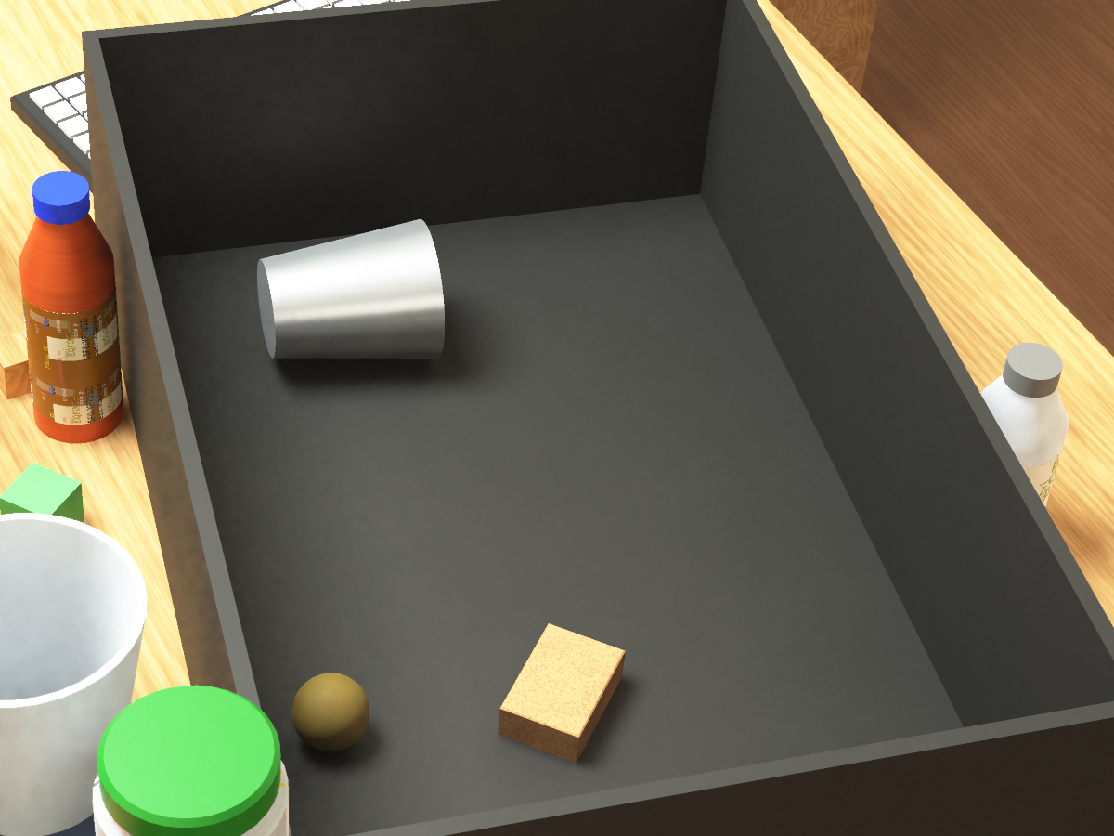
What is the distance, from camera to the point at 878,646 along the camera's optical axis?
136.3 cm

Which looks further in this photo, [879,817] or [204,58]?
[204,58]

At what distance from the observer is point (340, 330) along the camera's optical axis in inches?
57.01

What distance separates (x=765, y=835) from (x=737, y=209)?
0.562m

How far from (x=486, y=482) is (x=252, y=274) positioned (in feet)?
0.745

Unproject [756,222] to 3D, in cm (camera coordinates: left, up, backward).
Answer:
(-12.2, 12.0, -154.1)

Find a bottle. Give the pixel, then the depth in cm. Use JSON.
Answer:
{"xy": [71, 315], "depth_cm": 137.1}

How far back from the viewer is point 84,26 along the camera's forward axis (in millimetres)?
1734

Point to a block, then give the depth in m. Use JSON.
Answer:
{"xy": [14, 365], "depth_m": 1.445}

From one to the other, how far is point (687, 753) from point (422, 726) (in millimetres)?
138

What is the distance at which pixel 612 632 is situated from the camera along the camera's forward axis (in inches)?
53.42

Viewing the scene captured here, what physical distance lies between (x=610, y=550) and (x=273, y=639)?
7.77 inches

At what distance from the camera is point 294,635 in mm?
1339

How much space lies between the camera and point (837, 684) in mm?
1341

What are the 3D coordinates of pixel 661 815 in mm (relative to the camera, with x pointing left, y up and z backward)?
(-45, -170, -1075)

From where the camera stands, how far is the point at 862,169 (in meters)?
1.679

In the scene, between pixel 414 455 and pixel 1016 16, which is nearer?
pixel 414 455

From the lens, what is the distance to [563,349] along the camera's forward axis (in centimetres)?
152.1

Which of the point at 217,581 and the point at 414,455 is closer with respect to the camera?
the point at 217,581
